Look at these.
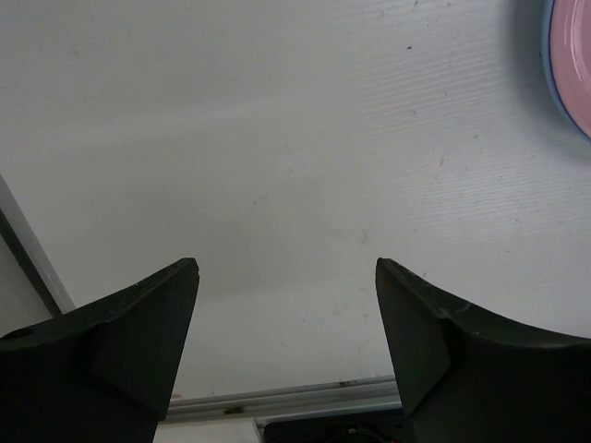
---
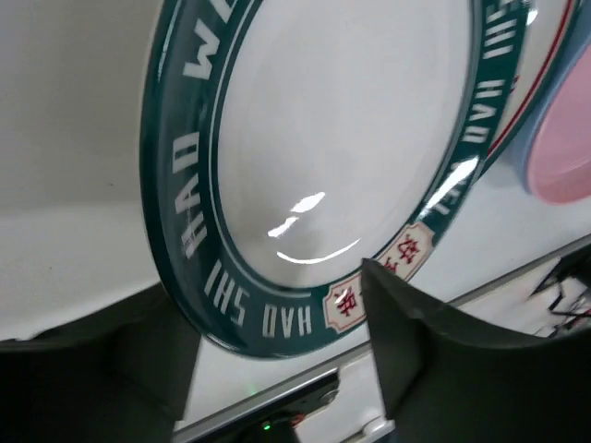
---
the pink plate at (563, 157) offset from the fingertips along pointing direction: 14.4 cm
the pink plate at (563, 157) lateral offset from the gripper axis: 22.2 cm to the right
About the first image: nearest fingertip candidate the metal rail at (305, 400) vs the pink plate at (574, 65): The pink plate
